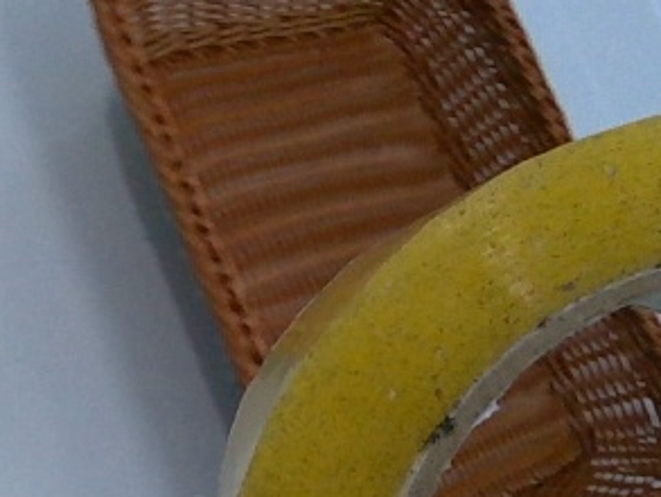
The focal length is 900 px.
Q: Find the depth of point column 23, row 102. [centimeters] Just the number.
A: 40.9
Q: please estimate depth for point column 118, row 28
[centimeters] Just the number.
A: 37.7
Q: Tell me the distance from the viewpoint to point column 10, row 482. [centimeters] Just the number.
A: 33.6
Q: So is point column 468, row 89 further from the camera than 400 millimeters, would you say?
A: yes
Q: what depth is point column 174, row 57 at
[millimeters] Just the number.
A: 448
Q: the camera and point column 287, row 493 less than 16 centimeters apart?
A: yes
